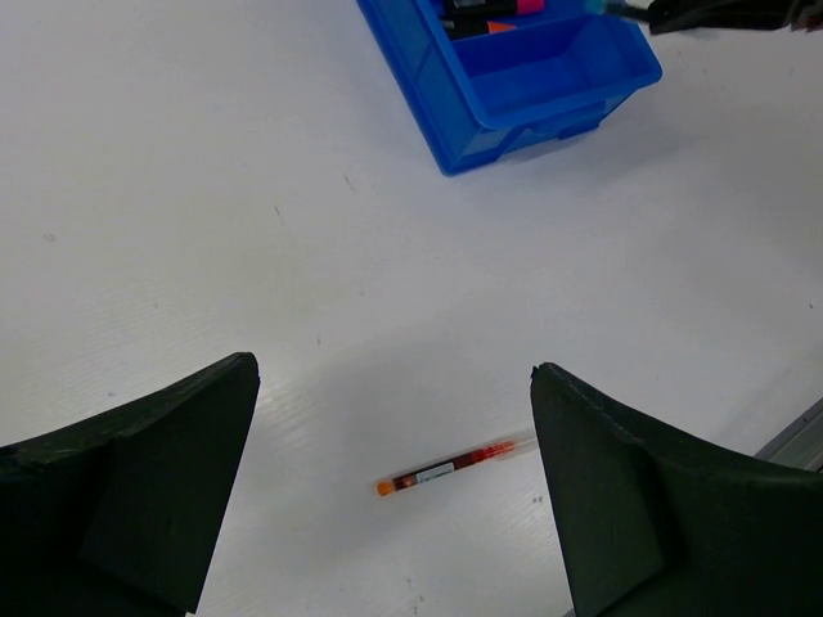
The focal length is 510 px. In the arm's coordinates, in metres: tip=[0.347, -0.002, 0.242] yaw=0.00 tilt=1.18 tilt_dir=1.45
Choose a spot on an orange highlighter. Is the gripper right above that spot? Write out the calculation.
Orange highlighter: pixel (509, 446)
Where the gripper would land: (314, 421)
Error right in the image ~ 0.154 m
Error up in the image ~ -0.015 m
Image right, in the arm's axes = (cos(yaw), sin(yaw)) = (cos(0.00), sin(0.00)) = (1.000, 0.000)
Image up, in the arm's axes = (-sin(yaw), cos(yaw)) = (0.000, 1.000)
Move = error right * image right + error up * image up = 0.154 * (1.000, 0.000) + (-0.015) * (0.000, 1.000) = (0.154, -0.015) m
Target = tip + move = (0.347, -0.002) + (0.154, -0.015) = (0.501, -0.017) m
Length of the move = sqrt(0.154**2 + (-0.015)**2) = 0.155 m
Lined up (within 0.02 m)? 0.155 >= 0.02, so no
